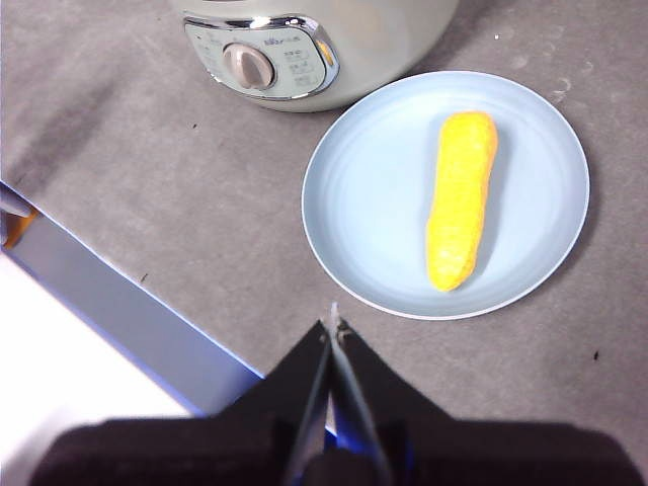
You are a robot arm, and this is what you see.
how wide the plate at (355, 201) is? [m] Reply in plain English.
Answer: The physical width of the plate at (355, 201) comes out to 0.199 m.
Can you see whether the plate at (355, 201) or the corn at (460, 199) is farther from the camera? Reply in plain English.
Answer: When the plate at (355, 201) and the corn at (460, 199) are compared by camera distance, the farther is the plate.
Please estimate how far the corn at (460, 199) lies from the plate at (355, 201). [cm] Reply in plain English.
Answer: Going straight from the corn at (460, 199) to the plate at (355, 201) covers 8.6 cm.
